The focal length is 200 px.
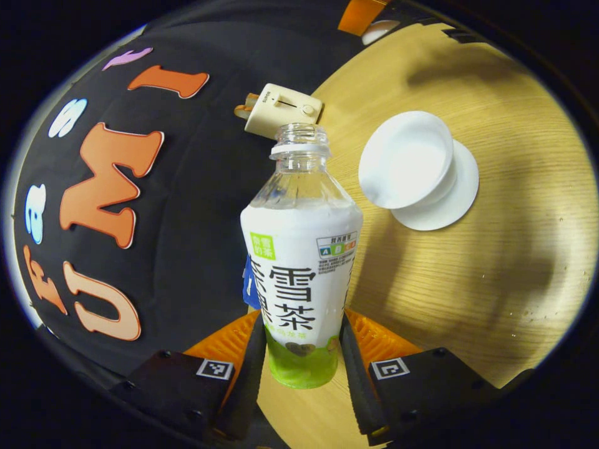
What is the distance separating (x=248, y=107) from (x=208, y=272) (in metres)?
0.566

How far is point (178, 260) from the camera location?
46.5 centimetres

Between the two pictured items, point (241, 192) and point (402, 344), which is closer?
point (402, 344)

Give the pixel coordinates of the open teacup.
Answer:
(408,159)

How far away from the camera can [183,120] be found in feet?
1.416

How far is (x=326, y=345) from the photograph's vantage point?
100 millimetres

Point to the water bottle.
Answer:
(301, 262)

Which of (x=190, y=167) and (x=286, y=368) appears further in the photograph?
(x=190, y=167)

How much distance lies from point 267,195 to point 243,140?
0.573 metres

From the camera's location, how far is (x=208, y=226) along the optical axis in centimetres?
51.9

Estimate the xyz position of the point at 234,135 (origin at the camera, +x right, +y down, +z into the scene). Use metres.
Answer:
(-0.198, -0.311, 0.535)

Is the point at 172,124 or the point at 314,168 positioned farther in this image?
the point at 172,124

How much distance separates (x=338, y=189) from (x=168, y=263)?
21.20 inches

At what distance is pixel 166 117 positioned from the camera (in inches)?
15.78

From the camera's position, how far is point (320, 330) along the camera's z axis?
9.2 centimetres

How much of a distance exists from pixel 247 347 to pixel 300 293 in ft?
0.167

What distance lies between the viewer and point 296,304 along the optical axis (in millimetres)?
85

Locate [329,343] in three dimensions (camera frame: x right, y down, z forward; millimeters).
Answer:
(18, 82, 100)

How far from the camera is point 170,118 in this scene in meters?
0.409
